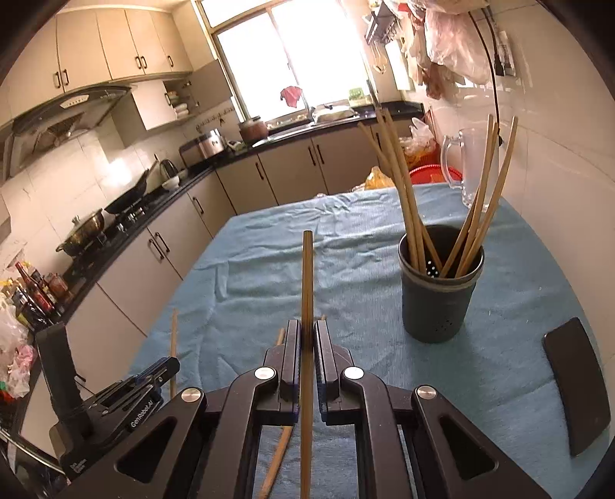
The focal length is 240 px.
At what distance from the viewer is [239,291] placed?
0.384 metres

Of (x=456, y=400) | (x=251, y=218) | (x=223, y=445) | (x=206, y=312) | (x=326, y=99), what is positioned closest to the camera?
(x=223, y=445)

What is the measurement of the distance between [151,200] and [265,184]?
787mm

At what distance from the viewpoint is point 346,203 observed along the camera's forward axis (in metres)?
0.513

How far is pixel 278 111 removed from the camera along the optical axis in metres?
1.725

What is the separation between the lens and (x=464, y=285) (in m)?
0.157

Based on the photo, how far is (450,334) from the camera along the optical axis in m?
0.205

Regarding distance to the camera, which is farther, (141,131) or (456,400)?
(141,131)

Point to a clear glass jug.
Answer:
[466,164]

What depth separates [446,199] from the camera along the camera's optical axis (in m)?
0.412

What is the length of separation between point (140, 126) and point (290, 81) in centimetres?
122.8

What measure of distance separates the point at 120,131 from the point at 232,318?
1.820 m

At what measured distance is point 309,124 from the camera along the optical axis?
1461 millimetres

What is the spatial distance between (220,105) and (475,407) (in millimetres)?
2319

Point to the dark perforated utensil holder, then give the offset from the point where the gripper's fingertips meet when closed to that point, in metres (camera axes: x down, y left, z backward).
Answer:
[438,303], offset (-0.005, -0.114, -0.046)

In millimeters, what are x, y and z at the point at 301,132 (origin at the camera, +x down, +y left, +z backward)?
(-827, 12, -1302)

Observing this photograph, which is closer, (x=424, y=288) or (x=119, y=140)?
(x=424, y=288)

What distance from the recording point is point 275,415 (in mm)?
66

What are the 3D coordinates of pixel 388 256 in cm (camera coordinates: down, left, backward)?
(-1.4, -12.9, -34.1)
